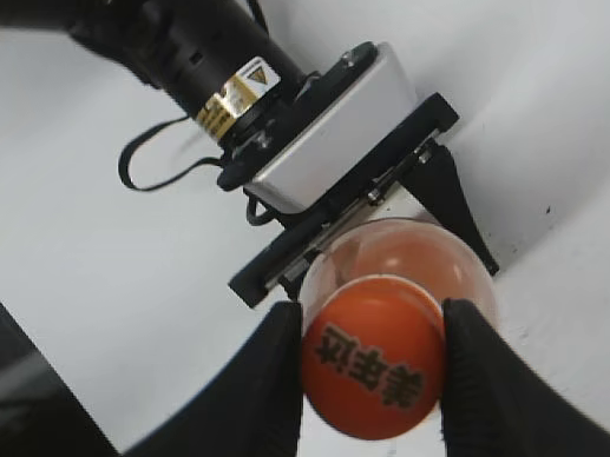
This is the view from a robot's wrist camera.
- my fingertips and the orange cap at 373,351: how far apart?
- 0.016m.
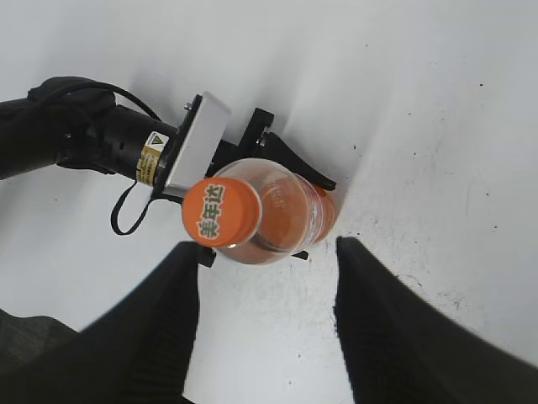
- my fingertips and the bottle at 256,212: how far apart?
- 0.056m.
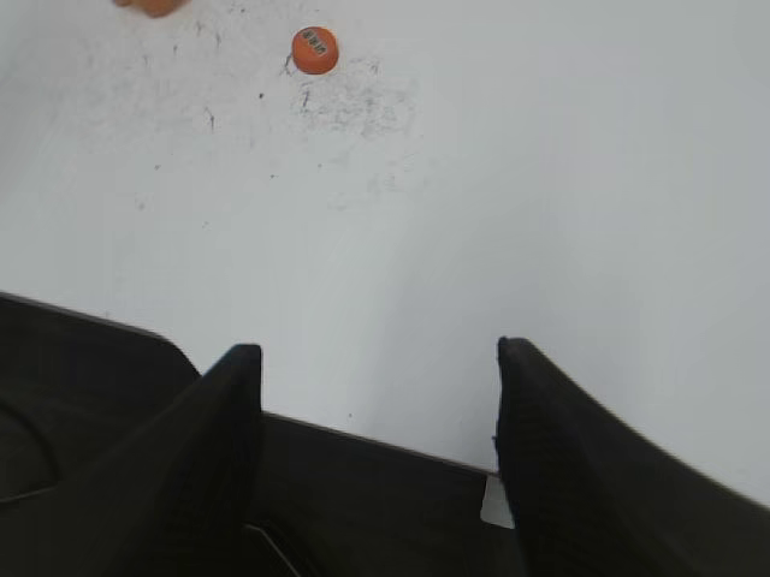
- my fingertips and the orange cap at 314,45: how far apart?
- 0.308m.
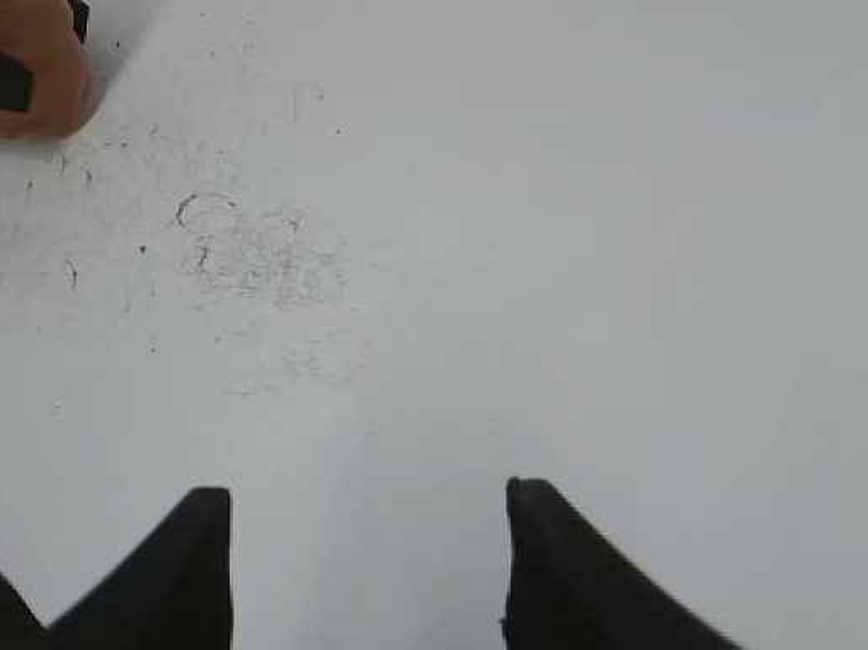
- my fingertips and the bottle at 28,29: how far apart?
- 0.349m.
